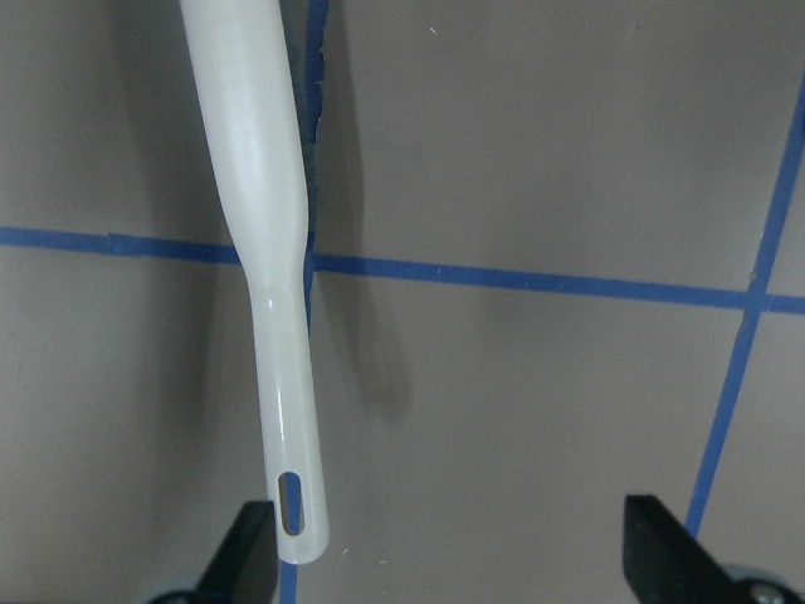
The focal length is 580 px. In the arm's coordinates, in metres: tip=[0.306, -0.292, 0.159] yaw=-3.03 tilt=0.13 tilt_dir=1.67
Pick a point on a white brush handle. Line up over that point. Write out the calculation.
White brush handle: at (235, 38)
Spot straight below the gripper: (428, 342)
Gap right in the image ≈ -0.075 m
Gap up in the image ≈ 0.143 m
Image right, in the arm's axes = (cos(yaw), sin(yaw)) = (cos(-3.03), sin(-3.03)) = (-0.994, -0.111)
Image up, in the arm's axes = (-sin(yaw), cos(yaw)) = (0.111, -0.994)
Move = gap right × image right + gap up × image up = -0.075 × (-0.994, -0.111) + 0.143 × (0.111, -0.994) = (0.090, -0.134) m
New position = tip + move = (0.306, -0.292) + (0.090, -0.134) = (0.396, -0.426) m
Distance to move = √(0.090² + (-0.134)²) = 0.161 m
Lined up to begin with (within 0.02 m)? 0.161 ≥ 0.02, so no
